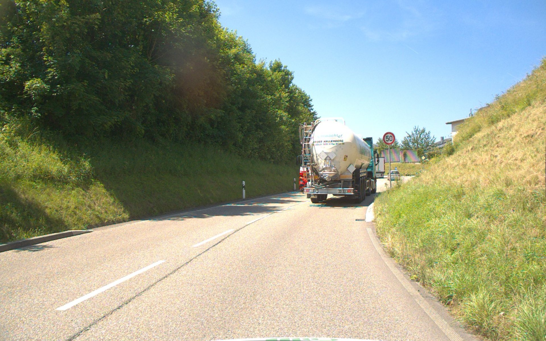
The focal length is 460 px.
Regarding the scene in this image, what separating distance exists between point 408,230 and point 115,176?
12.4 metres

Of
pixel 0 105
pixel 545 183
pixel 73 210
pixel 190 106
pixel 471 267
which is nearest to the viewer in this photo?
pixel 471 267

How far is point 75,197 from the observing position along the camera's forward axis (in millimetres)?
14166

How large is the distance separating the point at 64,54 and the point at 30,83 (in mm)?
4004

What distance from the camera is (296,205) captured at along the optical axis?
21.4 metres

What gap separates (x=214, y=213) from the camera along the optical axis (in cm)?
1742

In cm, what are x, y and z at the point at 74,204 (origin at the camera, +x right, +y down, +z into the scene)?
(-608, 104, 1375)

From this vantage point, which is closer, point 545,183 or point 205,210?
point 545,183

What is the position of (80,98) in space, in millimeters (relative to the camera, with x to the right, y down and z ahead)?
(-7036, -2348, 16362)

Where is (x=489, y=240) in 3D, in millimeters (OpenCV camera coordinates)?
(2642, 862, 5729)

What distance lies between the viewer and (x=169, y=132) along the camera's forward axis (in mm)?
27293

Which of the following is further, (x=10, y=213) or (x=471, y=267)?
(x=10, y=213)

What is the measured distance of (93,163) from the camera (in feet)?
54.4

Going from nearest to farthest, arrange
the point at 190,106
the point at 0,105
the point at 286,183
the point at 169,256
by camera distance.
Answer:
the point at 169,256 → the point at 0,105 → the point at 190,106 → the point at 286,183

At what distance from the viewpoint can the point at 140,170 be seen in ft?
65.8

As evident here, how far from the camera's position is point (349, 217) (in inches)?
614

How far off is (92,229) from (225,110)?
22.0 meters

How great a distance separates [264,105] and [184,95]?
12757mm

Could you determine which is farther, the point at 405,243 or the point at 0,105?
the point at 0,105

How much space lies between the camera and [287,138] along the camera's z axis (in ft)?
151

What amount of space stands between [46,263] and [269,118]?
115ft

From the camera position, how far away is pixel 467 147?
56.4 ft

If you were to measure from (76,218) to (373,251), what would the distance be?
8637 mm
